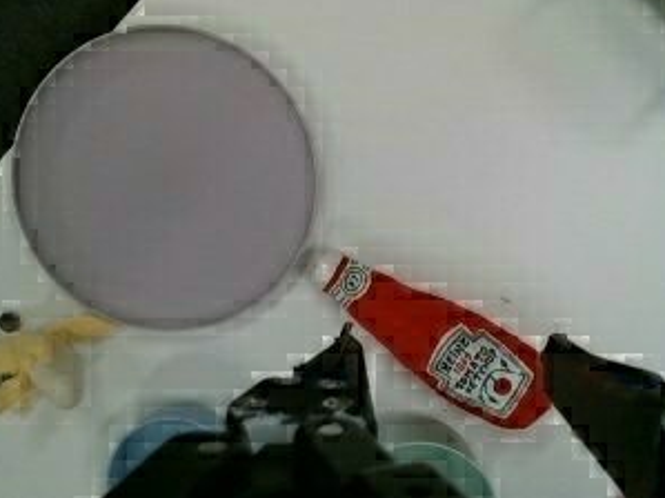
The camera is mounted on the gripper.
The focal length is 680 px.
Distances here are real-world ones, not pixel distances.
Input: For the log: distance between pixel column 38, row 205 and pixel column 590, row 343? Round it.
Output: From pixel column 38, row 205 to pixel column 590, row 343 it is 46 centimeters.
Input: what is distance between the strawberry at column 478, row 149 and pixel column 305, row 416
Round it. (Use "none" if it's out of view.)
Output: none
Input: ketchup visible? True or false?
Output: true
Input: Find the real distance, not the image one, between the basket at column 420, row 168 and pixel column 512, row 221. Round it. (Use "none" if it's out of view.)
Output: none
